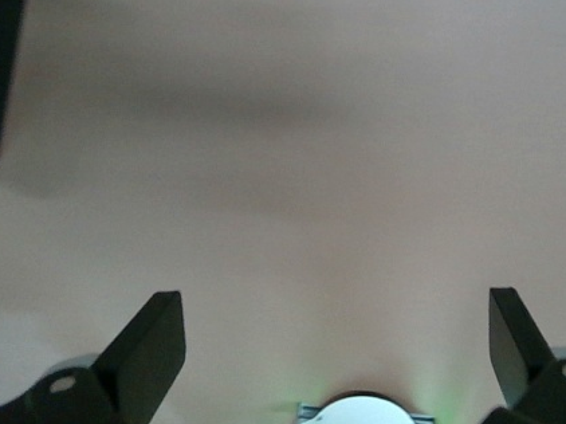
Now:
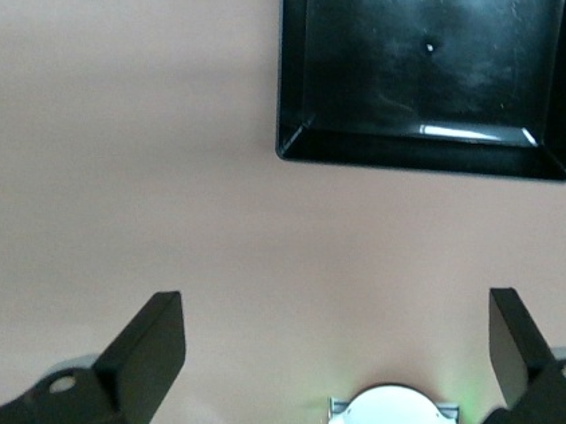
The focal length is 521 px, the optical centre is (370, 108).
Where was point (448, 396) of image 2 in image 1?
[424, 407]
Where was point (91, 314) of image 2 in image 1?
[36, 301]
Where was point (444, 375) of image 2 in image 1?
[422, 385]
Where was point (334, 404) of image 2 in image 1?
[303, 409]
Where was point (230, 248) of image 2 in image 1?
[203, 242]
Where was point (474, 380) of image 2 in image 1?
[452, 392]
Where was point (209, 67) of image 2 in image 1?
[197, 38]
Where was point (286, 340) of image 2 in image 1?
[257, 341]
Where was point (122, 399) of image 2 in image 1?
on the gripper
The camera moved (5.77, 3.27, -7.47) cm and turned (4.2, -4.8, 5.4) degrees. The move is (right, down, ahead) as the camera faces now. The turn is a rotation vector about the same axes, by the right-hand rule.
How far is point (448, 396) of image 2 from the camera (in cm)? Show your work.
Same point in image 1: (424, 407)
Lens distortion: small
Without the rotation = (424, 407) rotated by (-4.2, 4.8, -5.4) degrees = (504, 456)
Parallax in y = 456 - 396 = 60 px
Pixels from centre = 456 - 108 = 348 px
Depth = (focal length * move down - pixels from centre * move ahead) / parallax = (521 * 3.27 - 348 * (-7.47)) / 60 = (1703.67 - (-2599.56)) / 60 = 4303.23 / 60 = 71.7 cm
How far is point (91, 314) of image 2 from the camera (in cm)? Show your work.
Same point in image 1: (36, 301)
Lens distortion: small
Without the rotation = (36, 301) rotated by (-4.2, 4.8, -5.4) degrees = (106, 364)
Parallax in y = 364 - 314 = 50 px
Pixels from centre = 364 - 108 = 256 px
Depth = (focal length * move down - pixels from centre * move ahead) / parallax = (521 * 3.27 - 256 * (-7.47)) / 50 = (1703.67 - (-1912.32)) / 50 = 3615.99 / 50 = 72.3 cm
